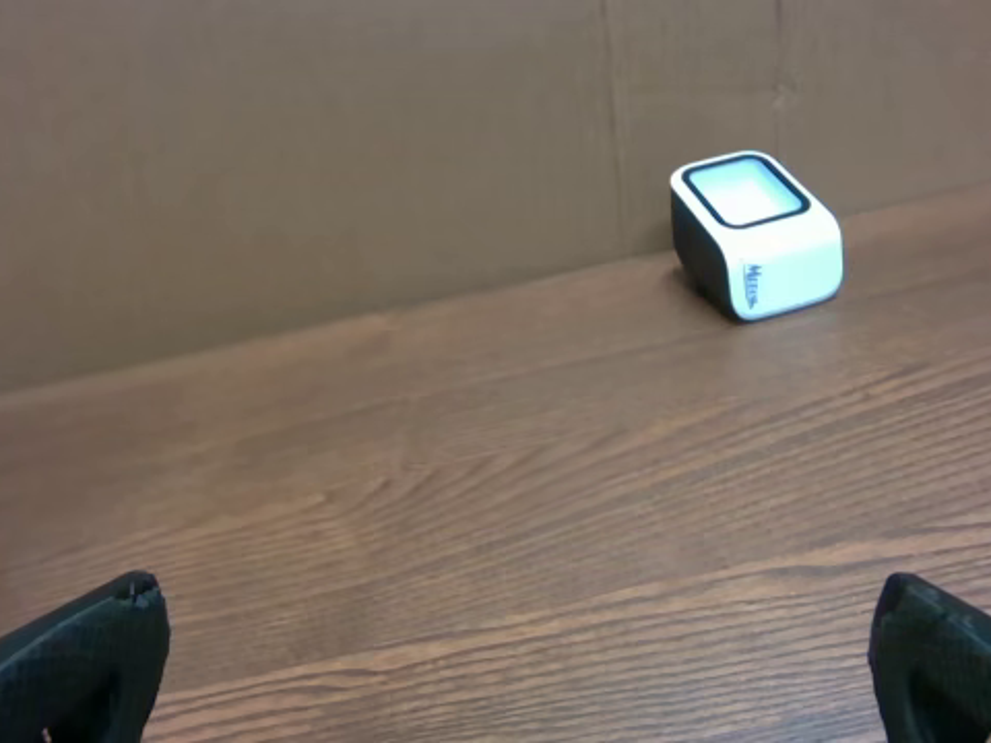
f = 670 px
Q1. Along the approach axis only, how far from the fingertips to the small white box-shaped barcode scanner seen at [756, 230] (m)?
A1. 0.398

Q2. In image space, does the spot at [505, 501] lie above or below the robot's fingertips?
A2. above

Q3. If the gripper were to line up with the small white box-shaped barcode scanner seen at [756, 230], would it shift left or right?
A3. right

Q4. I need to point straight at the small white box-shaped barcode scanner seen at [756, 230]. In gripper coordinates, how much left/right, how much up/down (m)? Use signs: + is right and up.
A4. [0.173, -0.044]

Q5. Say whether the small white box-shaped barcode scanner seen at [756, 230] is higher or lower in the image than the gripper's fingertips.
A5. higher

